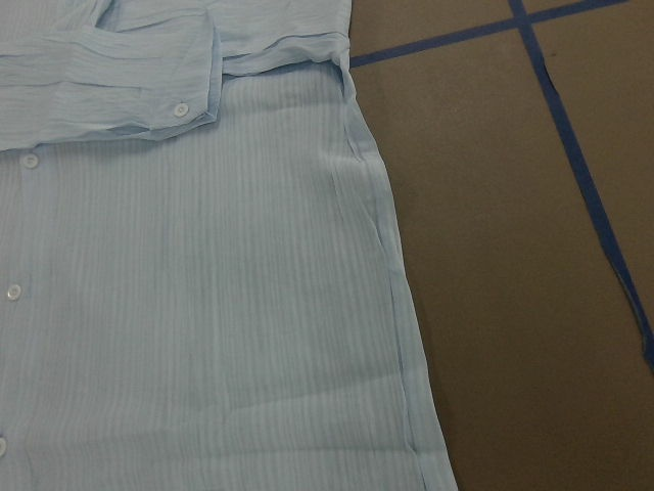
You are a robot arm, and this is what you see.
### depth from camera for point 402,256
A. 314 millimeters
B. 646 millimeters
A.

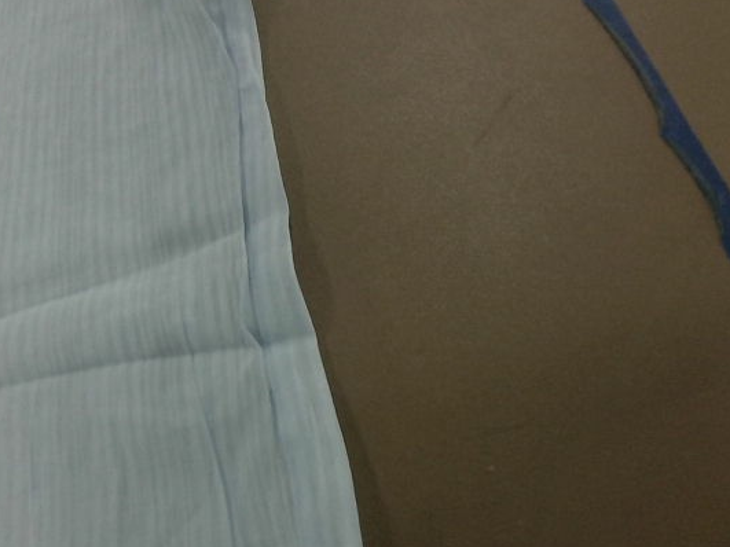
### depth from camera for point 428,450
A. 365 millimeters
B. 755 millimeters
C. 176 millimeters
C.

